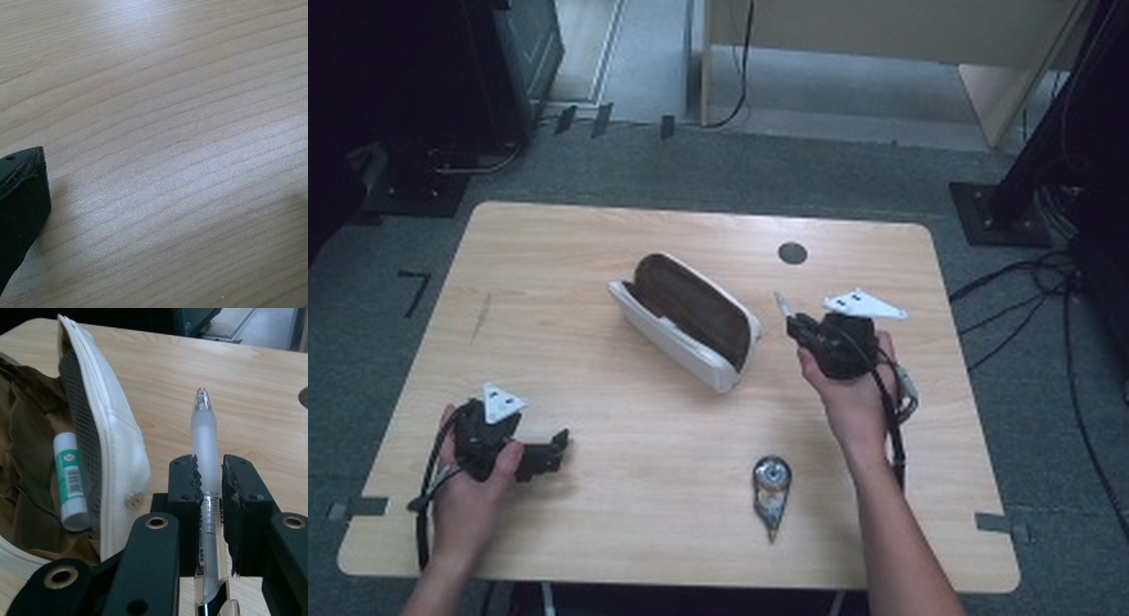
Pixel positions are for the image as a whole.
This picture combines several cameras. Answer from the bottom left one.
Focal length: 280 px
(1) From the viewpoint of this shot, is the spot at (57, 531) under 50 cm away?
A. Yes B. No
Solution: A
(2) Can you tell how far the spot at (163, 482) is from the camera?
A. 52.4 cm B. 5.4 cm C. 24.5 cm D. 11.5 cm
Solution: C
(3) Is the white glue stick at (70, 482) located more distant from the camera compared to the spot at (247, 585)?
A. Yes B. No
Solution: A
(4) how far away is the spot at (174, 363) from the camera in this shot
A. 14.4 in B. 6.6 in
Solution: A
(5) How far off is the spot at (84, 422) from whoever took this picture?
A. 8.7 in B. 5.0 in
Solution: A
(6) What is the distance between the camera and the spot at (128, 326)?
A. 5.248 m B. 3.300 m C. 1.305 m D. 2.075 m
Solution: C
